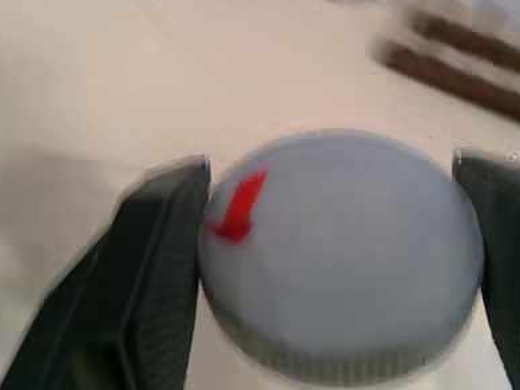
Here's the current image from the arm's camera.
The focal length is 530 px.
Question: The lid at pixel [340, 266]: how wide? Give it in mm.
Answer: 46 millimetres

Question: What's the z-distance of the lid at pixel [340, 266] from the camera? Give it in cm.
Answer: 8.1 centimetres

